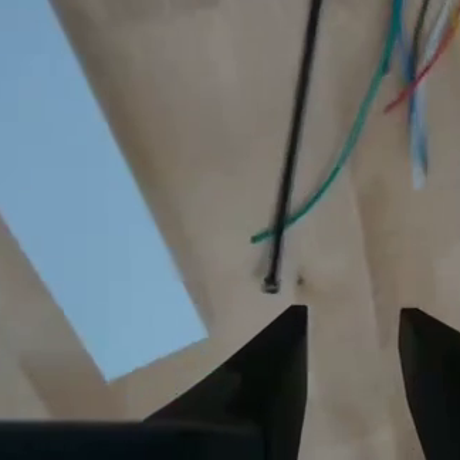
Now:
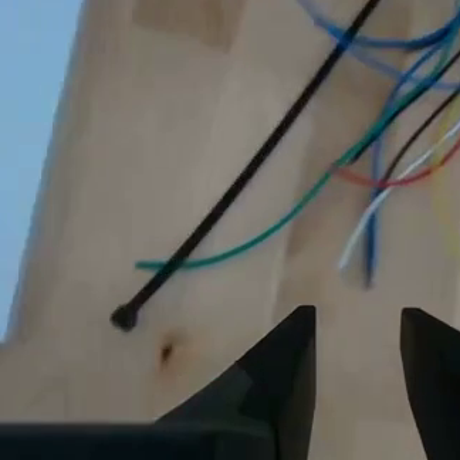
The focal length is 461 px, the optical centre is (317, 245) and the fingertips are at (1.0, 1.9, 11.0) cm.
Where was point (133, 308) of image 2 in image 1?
[273, 276]
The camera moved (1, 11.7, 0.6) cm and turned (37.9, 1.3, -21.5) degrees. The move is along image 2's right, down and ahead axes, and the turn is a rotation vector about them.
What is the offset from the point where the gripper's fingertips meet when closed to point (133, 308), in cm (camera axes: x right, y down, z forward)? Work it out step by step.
Match in image 1: (273, 276)
Lens distortion: small
Without the rotation = (273, 276) rotated by (-37.9, -1.3, 21.5) degrees = (165, 616)
Shift in y = 616 - 308 = 308 px
Pixels from centre = 616 - 245 = 371 px
Depth = (focal length · move down - pixels from centre · move ahead) / shift = (461 · 11.7 - 371 · 0.6) / 308 = (5393.7 - 222.6) / 308 = 5171.1 / 308 = 16.8 cm
Right of the camera = (x - centre x) · depth / focal length = (133 - 317) · 16.8 / 461 = -6.7 cm
Down from the camera = (y - centre y) · depth / focal length = (308 - 245) · 16.8 / 461 = 2.3 cm
Offset = (right, down, depth) - fingertips = (-6.7, 2.3, 16.8) - (1.0, 1.9, 11.0) = (-7.7, 0.4, 5.8) cm
Would closing now pinch that exact spot? no
